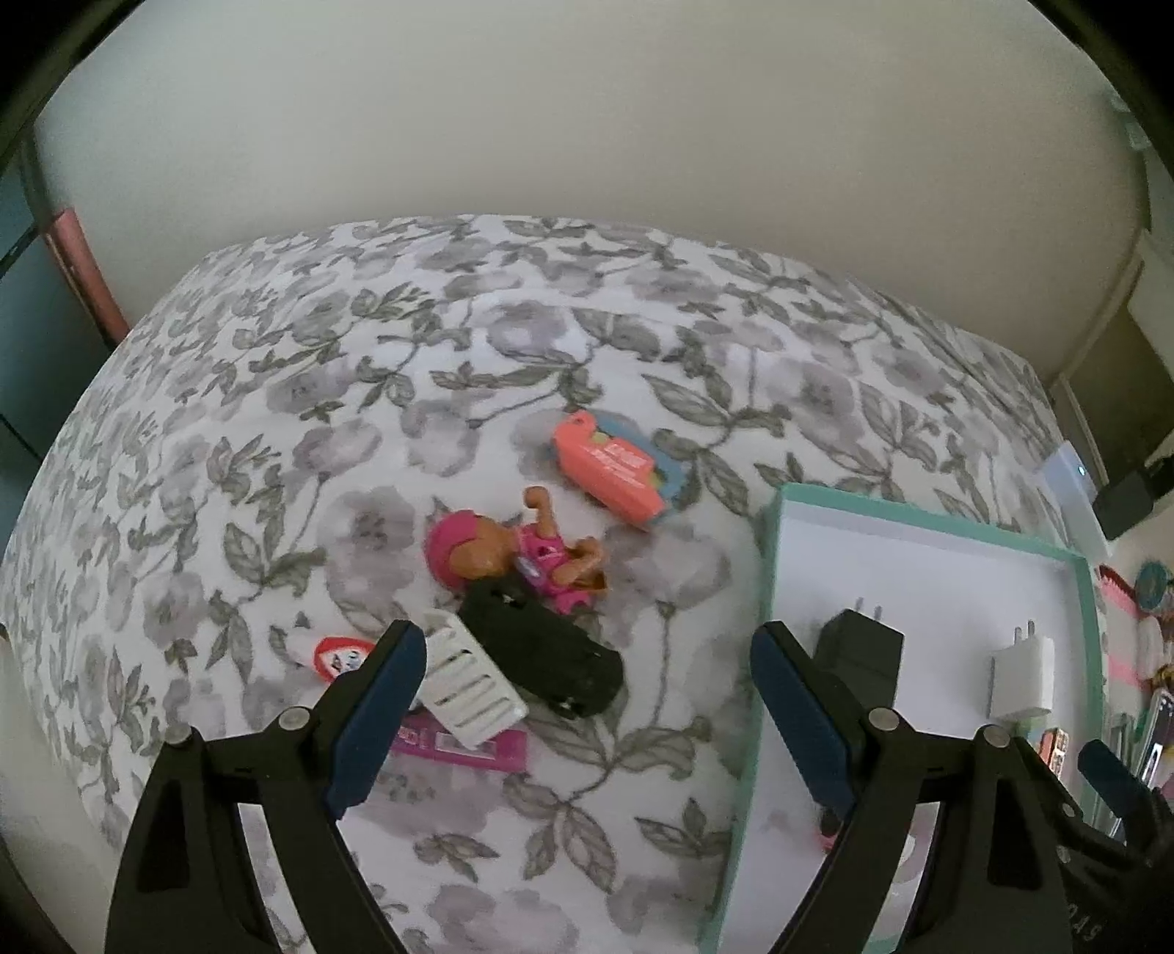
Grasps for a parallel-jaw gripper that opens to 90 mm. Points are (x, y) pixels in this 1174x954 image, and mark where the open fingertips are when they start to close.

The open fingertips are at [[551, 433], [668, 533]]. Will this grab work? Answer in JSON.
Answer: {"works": true}

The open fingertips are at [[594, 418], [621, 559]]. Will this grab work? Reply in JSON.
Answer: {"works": false, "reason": "slips"}

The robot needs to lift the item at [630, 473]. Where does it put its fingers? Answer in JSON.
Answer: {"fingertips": [[534, 465], [700, 479]]}

